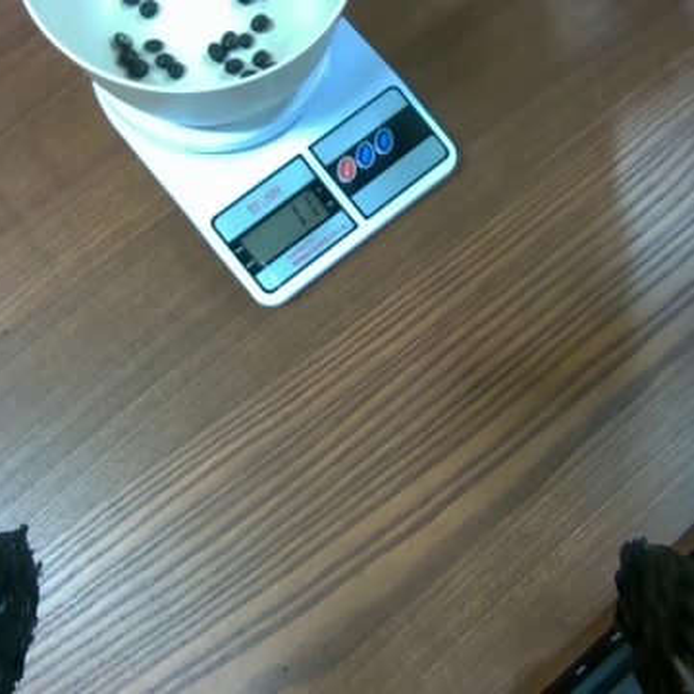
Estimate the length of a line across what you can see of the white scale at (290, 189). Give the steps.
Physical span: about 15.0 cm
Edges: (180, 204), (372, 50)
Span in pixels = sqrt((372 - 180)^2 + (204 - 50)^2) = 246 px
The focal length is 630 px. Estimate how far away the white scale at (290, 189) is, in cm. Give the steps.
Depth = focal length * physical span / span in pixels = 630 * 15.0 / 246 = 38.4 cm
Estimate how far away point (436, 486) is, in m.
0.359
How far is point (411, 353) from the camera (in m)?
0.371
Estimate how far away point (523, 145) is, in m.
0.396
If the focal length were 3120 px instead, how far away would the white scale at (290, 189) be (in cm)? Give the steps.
Depth = focal length * physical span / span in pixels = 3120 * 15.0 / 246 = 190.2 cm
